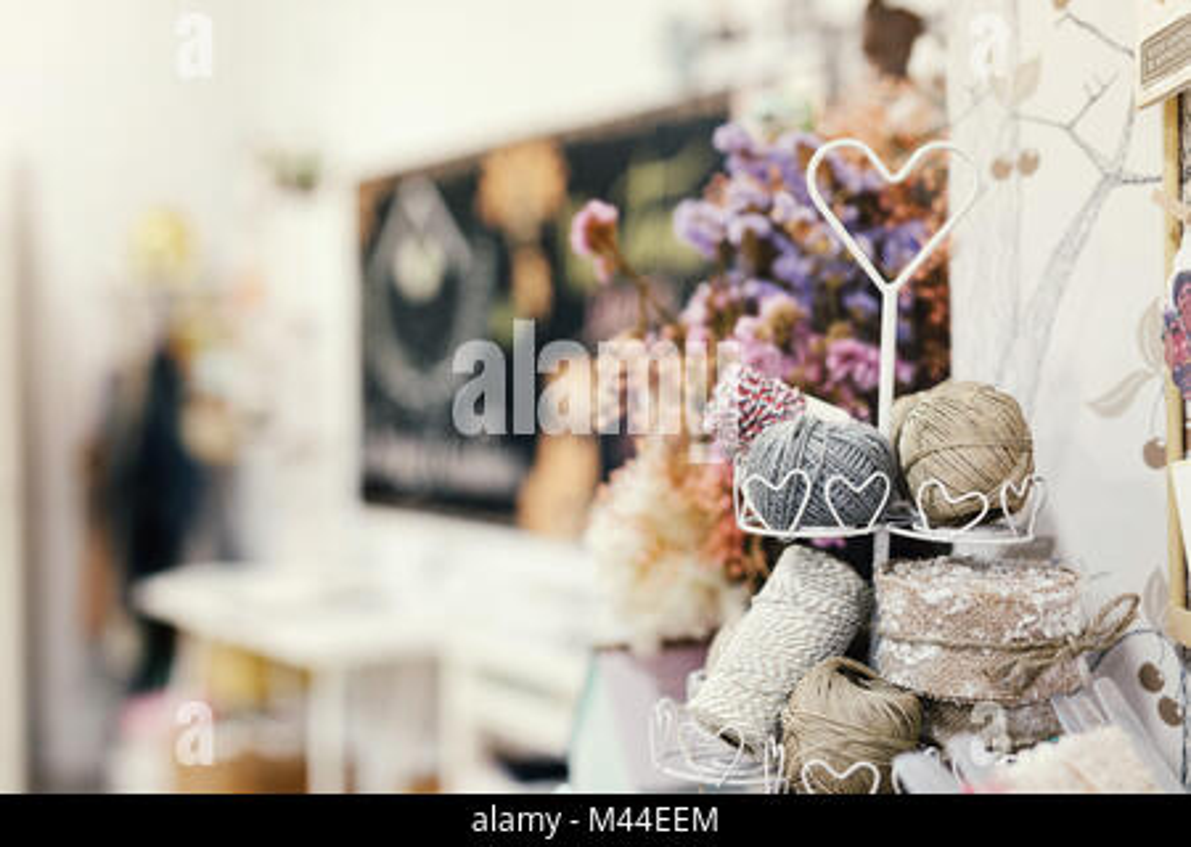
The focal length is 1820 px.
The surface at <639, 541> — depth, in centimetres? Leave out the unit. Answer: 109.1
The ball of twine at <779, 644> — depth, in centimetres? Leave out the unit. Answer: 92.3
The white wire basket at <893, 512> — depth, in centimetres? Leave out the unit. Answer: 92.5
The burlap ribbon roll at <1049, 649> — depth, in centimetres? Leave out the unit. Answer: 87.8
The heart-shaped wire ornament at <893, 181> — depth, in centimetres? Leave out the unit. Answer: 96.9
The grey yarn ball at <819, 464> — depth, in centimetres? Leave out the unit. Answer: 88.5
